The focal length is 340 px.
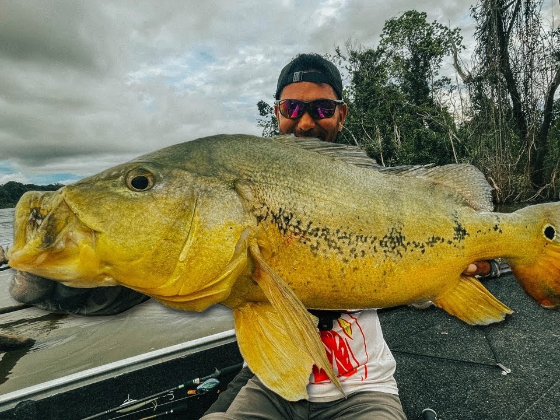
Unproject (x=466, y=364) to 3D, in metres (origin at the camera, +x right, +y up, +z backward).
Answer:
(1.48, -1.23, -2.60)

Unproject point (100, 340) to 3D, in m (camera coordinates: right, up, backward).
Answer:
(-4.14, -3.03, -7.95)

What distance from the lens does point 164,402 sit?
7.46 feet

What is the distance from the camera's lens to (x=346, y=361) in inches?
67.8

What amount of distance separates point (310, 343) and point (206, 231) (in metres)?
0.47

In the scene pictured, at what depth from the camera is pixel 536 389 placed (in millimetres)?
2190

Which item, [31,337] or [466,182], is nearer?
[466,182]

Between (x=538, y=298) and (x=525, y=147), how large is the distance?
48.1 ft

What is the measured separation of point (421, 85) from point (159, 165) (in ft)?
77.4

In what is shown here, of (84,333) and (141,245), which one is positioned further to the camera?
(84,333)

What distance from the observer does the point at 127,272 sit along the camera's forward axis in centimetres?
103

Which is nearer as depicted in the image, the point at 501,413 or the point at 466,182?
the point at 466,182

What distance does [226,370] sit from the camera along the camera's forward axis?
249 centimetres

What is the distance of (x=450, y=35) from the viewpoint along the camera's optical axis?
18888 millimetres

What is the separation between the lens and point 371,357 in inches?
68.2

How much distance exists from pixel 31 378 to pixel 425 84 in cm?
2327

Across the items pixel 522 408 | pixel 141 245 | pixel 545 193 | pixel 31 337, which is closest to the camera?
pixel 141 245

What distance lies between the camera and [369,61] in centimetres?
2127

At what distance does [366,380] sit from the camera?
1679mm

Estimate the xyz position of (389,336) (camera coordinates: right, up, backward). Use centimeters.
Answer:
(106, -121, -317)

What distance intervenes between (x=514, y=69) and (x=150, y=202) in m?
15.3

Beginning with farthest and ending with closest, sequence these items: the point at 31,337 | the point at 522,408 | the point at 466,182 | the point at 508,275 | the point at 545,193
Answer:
the point at 545,193 > the point at 31,337 > the point at 508,275 > the point at 522,408 > the point at 466,182

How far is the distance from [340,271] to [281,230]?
27cm
